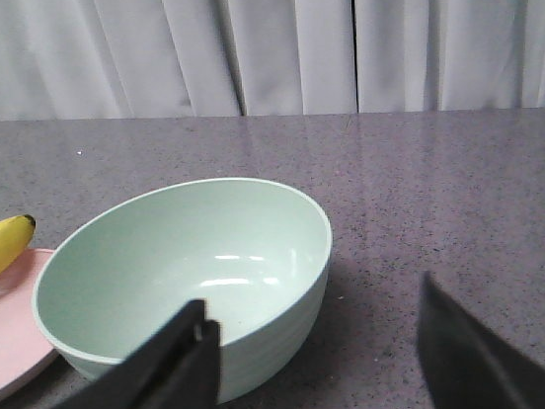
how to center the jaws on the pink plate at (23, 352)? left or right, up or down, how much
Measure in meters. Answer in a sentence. Relative to where the gripper currently aims, the pink plate at (23, 352) lies 0.231 m to the left and 0.183 m down.
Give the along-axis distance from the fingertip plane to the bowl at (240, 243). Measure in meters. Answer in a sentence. The bowl at (240, 243) lies ahead of the gripper tips, along the gripper axis, by 0.291 m.
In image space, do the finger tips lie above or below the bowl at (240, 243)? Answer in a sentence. The finger tips appear below the bowl at (240, 243) in the picture.
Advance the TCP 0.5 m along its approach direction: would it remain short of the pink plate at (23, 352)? No
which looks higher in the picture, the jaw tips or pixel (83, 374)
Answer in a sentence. The jaw tips are higher in the picture.
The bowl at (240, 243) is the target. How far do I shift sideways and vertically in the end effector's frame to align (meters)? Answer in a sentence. It's 0.064 m to the left and 0.119 m down in the gripper's frame.
